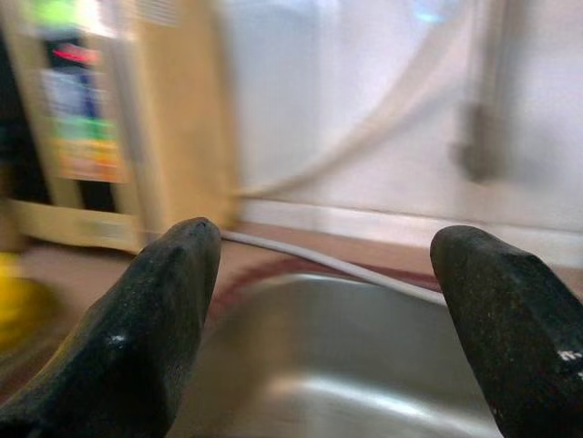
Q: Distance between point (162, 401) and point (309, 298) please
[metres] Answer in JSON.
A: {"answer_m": 0.318}
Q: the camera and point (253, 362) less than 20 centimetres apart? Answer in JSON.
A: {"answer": false}
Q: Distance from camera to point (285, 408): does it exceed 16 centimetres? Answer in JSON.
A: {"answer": true}
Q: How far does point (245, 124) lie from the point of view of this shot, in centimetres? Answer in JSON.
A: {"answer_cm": 44.7}
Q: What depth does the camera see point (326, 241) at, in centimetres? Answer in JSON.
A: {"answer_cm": 42.7}
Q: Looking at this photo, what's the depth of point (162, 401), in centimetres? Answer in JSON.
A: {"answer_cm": 6.5}
